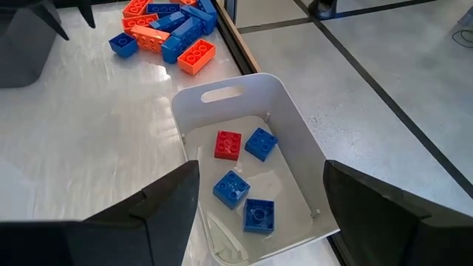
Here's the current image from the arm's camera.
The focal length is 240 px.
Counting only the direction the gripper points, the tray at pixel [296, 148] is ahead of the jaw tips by 16.8 centimeters.
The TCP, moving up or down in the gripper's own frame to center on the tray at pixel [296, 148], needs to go 6.3 centimeters down.
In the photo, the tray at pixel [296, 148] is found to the right of the gripper.
